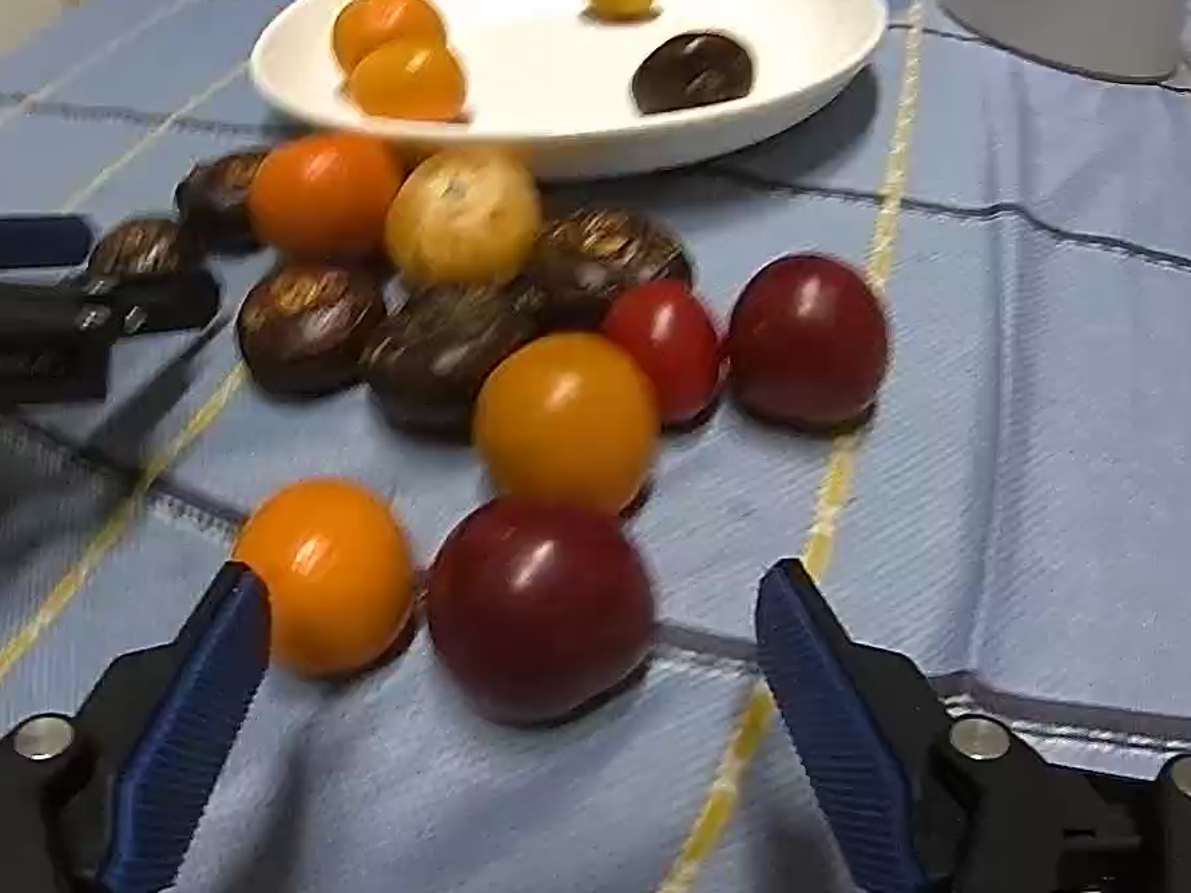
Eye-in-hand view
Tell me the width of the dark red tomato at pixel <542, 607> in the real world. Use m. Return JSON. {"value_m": 0.037}
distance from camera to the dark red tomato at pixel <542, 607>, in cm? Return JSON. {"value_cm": 12.4}
